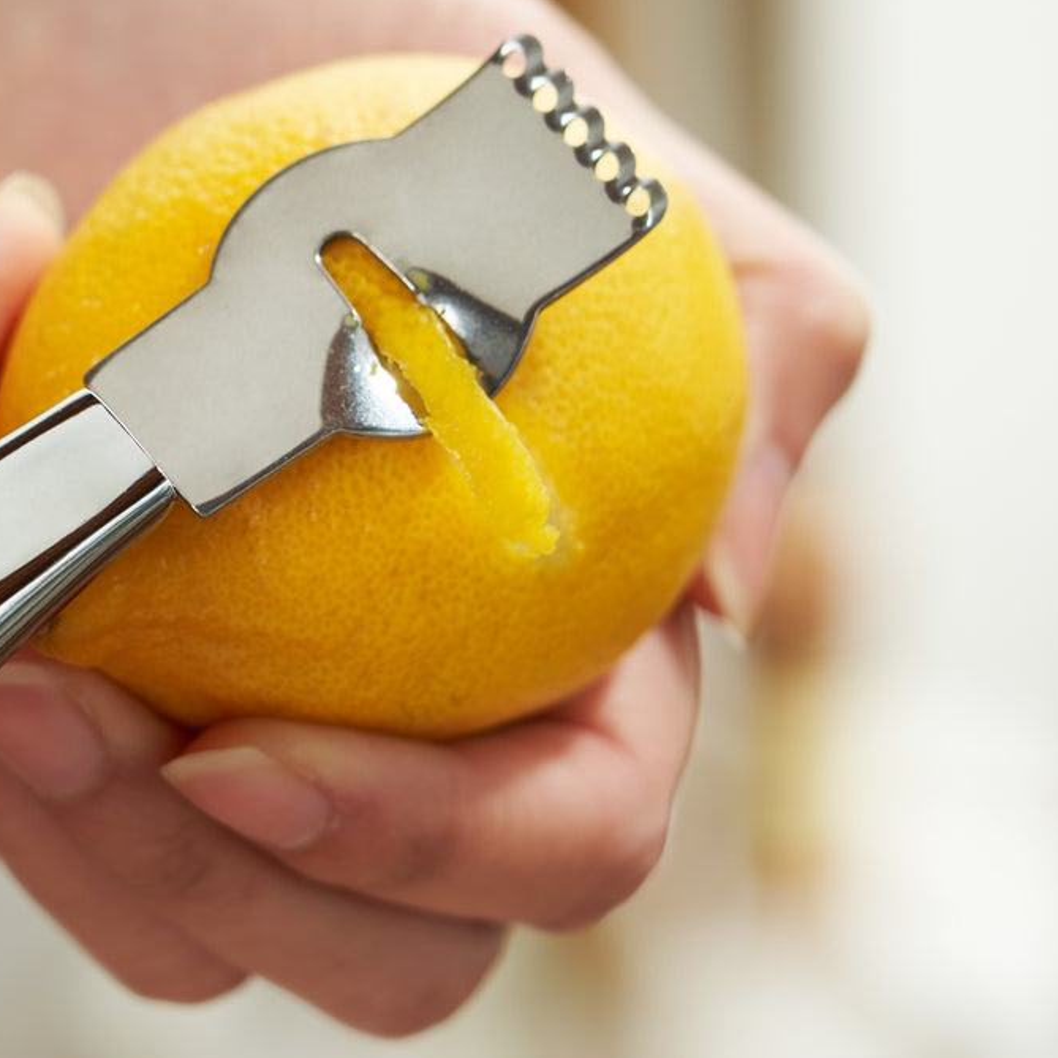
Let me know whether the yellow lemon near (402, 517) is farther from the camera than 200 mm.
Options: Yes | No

Yes

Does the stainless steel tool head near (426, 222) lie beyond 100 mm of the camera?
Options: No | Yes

Yes

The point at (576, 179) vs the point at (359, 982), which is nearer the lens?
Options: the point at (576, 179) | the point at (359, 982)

the point at (576, 179)

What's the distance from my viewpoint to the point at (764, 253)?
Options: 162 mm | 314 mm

314 mm

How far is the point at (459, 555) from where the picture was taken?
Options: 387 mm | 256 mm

256 mm

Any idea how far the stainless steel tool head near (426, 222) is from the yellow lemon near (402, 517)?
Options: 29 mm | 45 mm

29 mm

